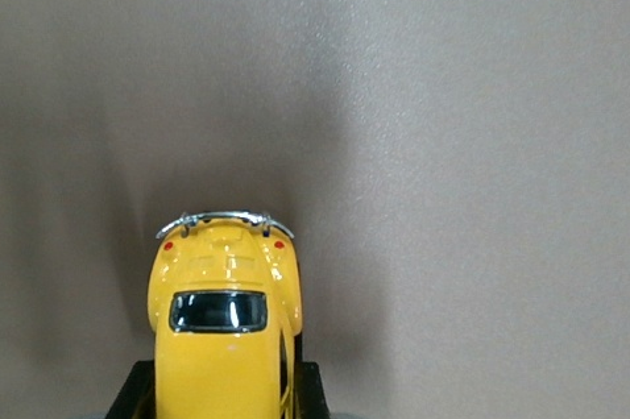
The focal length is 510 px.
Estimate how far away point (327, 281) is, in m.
0.15
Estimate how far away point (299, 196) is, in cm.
15.0
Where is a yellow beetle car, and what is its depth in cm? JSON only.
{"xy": [224, 310], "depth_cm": 13.4}
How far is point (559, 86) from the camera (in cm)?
14.3
